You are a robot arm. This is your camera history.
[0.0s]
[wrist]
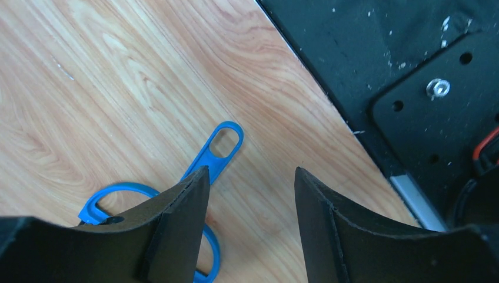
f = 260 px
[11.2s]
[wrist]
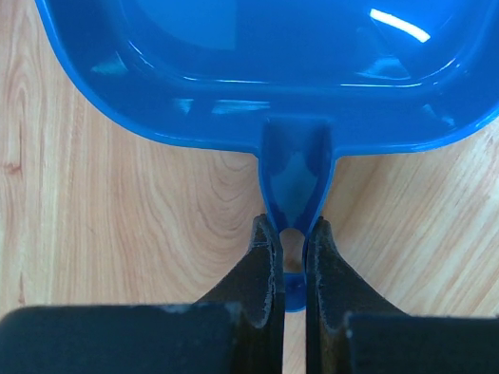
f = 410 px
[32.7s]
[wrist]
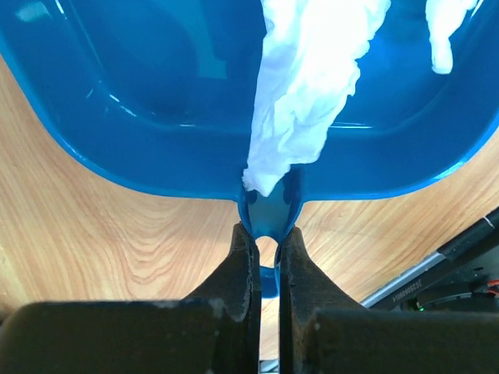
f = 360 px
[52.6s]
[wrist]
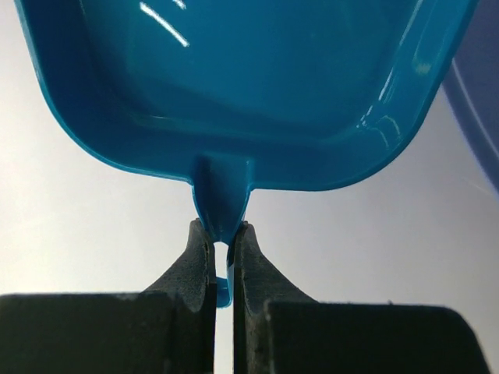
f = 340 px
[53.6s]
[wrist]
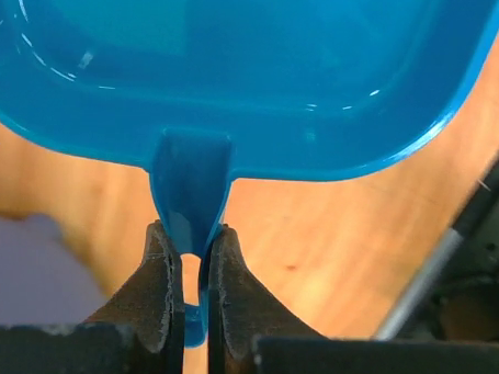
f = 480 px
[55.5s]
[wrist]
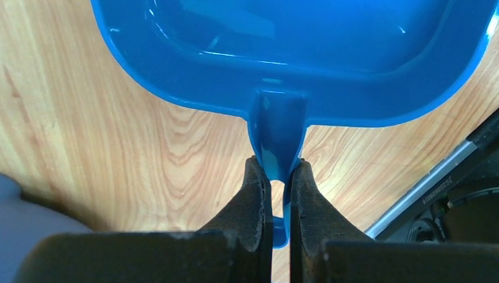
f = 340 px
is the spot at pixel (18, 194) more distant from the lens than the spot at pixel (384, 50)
Yes.

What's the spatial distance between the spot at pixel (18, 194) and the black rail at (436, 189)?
~29.1 cm.

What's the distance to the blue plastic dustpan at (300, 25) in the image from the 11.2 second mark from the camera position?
~12.2 cm.

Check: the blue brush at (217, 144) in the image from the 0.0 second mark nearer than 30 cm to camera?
Yes.

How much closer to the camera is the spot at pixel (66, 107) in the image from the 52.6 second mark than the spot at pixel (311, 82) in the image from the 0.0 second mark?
4.5 cm.

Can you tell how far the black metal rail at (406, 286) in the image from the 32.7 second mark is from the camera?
~25.4 cm.

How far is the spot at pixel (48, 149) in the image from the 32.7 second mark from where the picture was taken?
~12.9 cm.

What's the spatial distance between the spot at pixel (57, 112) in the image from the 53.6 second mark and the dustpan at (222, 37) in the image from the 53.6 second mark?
~4.6 cm.

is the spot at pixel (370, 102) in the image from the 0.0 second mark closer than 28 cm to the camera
Yes.

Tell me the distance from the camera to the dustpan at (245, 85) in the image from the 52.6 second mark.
~12.2 cm.

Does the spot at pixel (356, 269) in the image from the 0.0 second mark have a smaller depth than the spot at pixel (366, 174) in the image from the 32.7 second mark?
Yes.

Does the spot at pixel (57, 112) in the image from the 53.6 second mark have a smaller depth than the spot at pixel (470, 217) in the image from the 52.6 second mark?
Yes.

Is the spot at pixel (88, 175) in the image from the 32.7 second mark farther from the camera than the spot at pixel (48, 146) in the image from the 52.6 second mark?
No.

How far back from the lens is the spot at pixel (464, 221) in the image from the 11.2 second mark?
~13.1 cm.

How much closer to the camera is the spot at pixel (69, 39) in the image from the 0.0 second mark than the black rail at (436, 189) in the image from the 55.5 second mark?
8.4 cm.

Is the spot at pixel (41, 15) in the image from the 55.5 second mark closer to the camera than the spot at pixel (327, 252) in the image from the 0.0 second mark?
No.

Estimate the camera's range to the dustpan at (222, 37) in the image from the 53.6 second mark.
~11.7 cm.

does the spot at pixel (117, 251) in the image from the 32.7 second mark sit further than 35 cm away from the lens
No.

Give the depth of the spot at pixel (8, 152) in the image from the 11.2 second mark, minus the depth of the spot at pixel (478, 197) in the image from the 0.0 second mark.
4.9 cm.

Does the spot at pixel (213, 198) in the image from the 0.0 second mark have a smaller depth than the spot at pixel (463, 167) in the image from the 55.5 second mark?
Yes.

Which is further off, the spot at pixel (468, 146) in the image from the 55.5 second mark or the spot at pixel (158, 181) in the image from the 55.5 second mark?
The spot at pixel (158, 181) in the image from the 55.5 second mark.

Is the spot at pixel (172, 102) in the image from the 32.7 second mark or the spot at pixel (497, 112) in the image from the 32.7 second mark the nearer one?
The spot at pixel (497, 112) in the image from the 32.7 second mark.

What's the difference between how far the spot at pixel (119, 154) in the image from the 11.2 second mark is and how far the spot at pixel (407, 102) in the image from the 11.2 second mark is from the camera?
~5.0 cm.

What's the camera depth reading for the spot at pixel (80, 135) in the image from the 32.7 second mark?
~9.8 cm.

